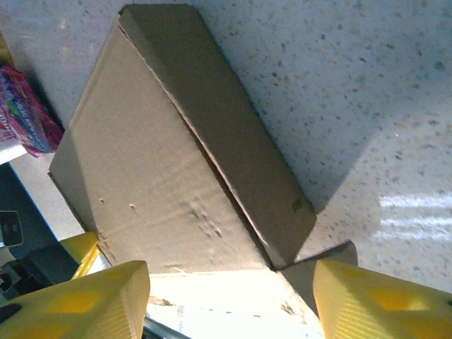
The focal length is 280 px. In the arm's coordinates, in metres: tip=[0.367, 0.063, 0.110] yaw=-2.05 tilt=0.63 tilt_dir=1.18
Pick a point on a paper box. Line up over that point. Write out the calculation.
Paper box: pixel (155, 162)
Spot straight below the gripper: (330, 162)
Offset right in the image ≈ -0.090 m
Offset up in the image ≈ -0.003 m
Image right, in the arm's axes = (cos(yaw), sin(yaw)) = (cos(-2.05), sin(-2.05)) = (-0.461, -0.887)
Image up, in the arm's axes = (-sin(yaw), cos(yaw)) = (0.887, -0.461)
Move = offset right × image right + offset up × image up = -0.090 × (-0.461, -0.887) + (-0.003) × (0.887, -0.461) = (0.039, 0.081) m
Target = tip + move = (0.367, 0.063) + (0.039, 0.081) = (0.406, 0.144) m
Length of the move = √(0.039² + 0.081²) = 0.090 m
Lined up before moving (within 0.02 m)? 0.090 ≥ 0.02, so no
